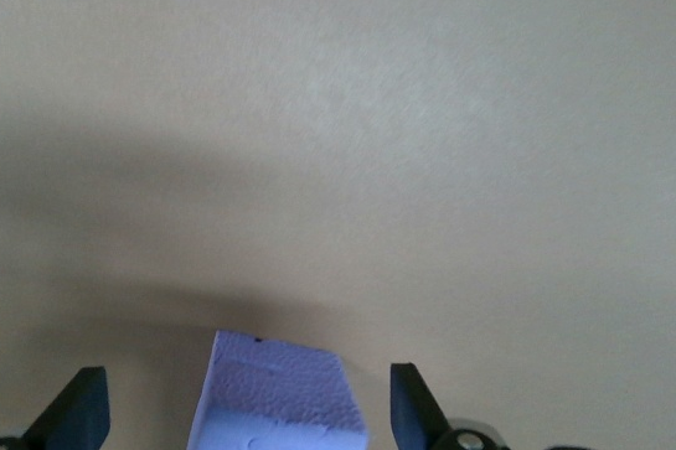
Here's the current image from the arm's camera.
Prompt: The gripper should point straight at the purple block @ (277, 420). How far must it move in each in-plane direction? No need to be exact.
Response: right: 1 centimeter / down: 2 centimeters

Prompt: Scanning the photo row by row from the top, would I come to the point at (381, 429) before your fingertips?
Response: no

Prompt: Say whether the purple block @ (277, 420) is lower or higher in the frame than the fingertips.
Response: lower

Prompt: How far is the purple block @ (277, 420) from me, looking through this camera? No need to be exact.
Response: ~17 centimeters

